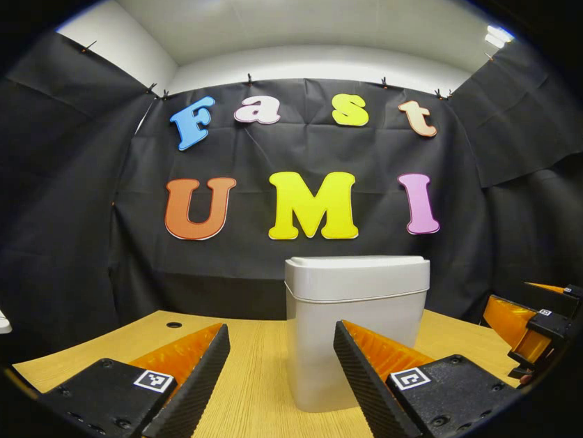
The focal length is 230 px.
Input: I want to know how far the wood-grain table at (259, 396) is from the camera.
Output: 24.8 cm
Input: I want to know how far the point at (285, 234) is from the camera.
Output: 81.3 cm
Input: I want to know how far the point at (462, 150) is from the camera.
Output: 81.9 cm
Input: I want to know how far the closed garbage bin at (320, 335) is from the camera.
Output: 21.1 cm
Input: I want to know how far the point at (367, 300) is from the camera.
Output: 21.6 cm
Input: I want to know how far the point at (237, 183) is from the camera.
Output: 86.8 cm
